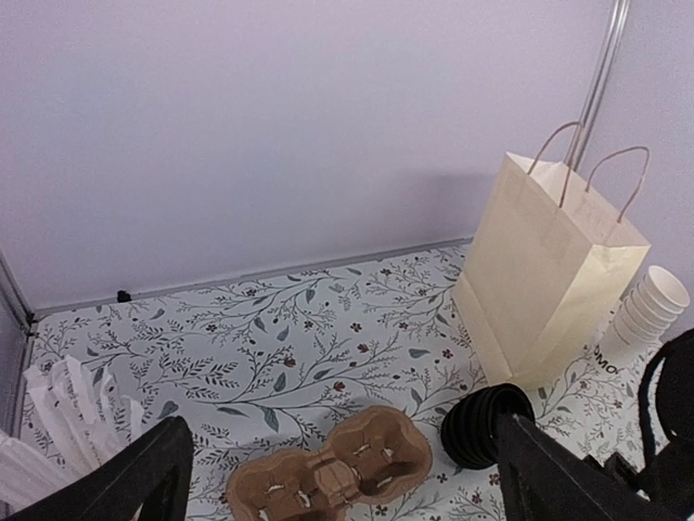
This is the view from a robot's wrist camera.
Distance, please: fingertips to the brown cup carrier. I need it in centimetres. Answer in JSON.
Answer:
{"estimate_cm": 34.2}
